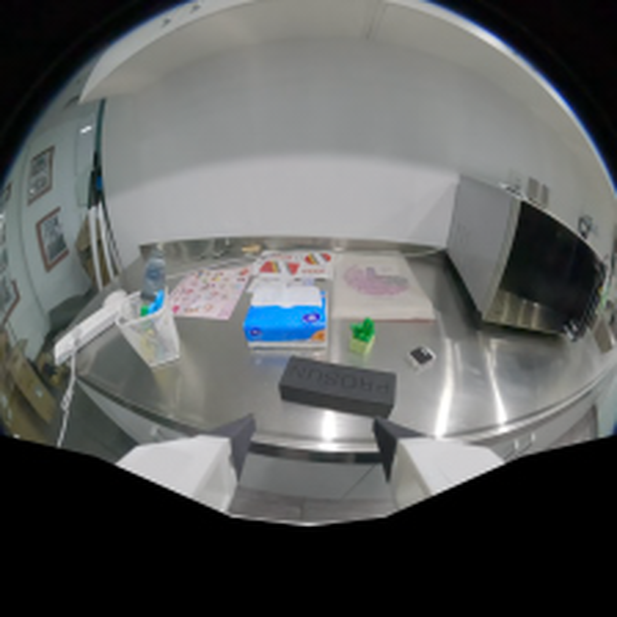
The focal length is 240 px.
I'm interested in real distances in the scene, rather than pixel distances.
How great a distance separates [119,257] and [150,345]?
34.08 inches

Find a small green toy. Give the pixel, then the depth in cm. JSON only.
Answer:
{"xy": [362, 334], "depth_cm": 37.9}

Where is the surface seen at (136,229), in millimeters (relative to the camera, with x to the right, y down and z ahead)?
(-707, -330, 757)

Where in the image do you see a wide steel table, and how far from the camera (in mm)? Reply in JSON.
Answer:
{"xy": [455, 400], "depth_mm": 300}

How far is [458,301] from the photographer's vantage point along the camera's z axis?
0.51 m

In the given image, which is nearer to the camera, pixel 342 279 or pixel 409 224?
pixel 342 279

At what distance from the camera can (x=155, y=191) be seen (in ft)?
2.15

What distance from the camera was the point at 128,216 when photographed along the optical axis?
719 millimetres

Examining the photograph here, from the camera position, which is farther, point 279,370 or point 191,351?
point 191,351

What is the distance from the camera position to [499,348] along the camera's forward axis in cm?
37.6

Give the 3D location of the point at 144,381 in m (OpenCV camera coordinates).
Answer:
(-0.285, 0.124, 0.334)

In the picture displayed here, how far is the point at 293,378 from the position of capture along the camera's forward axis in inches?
12.53

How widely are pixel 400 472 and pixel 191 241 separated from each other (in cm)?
85.3

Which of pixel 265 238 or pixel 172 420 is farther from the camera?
pixel 265 238

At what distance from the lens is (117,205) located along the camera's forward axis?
685mm

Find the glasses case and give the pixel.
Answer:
(337, 384)

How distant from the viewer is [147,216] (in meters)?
0.72

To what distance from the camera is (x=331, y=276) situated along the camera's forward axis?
59.1cm

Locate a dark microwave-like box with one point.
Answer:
(530, 263)

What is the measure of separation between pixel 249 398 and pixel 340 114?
69.0 cm

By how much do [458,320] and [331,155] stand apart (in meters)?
0.53

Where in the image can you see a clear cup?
(150, 329)

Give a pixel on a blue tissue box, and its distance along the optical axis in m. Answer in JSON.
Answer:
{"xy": [287, 315], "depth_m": 0.393}
